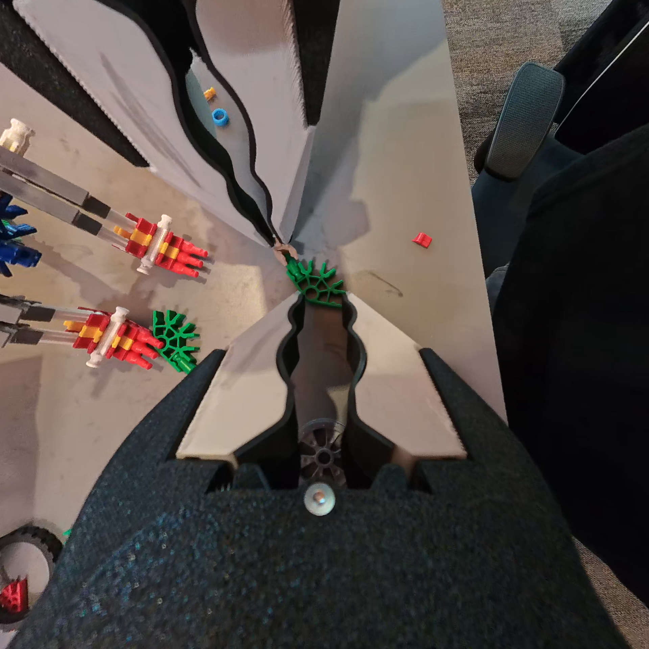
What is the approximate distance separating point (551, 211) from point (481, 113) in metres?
1.445

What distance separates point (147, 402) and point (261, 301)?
87mm

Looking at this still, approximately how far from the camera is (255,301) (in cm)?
15.9

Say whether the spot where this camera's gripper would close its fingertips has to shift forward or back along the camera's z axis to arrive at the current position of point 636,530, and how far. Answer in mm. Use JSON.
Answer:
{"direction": "back", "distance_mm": 27}

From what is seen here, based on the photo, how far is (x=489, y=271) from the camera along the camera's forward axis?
1.907 ft

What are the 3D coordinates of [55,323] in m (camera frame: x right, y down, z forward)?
(-0.159, 0.000, 0.161)

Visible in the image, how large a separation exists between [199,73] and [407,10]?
5.38 inches

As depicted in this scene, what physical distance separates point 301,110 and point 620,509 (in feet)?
0.718

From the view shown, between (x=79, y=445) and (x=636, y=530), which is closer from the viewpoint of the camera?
(x=636, y=530)

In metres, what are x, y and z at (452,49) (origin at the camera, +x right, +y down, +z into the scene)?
(0.571, -1.231, 1.219)

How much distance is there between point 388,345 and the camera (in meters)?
0.096

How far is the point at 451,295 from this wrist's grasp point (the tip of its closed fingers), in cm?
7.3

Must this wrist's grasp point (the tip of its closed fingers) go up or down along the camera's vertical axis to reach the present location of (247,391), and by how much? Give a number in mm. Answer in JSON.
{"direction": "down", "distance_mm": 35}

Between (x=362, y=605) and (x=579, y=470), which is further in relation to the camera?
(x=579, y=470)

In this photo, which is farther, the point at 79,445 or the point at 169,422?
the point at 79,445

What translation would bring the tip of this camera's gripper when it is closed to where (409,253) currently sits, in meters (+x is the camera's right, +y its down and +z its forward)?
(0.049, -0.026, 0.007)

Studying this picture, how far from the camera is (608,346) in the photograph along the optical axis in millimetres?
130

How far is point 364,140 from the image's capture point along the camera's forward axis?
0.165 metres

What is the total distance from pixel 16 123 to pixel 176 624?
0.498 feet

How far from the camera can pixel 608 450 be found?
12.8 centimetres

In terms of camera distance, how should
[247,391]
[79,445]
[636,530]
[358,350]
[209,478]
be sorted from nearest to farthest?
1. [209,478]
2. [247,391]
3. [358,350]
4. [636,530]
5. [79,445]

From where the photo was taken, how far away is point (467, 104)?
119.7 cm

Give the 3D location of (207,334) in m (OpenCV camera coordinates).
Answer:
(-0.068, 0.006, 0.157)

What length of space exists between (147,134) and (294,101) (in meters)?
0.049

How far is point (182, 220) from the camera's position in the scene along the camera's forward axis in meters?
0.164

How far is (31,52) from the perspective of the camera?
0.069 meters

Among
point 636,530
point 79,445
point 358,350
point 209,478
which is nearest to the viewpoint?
point 209,478
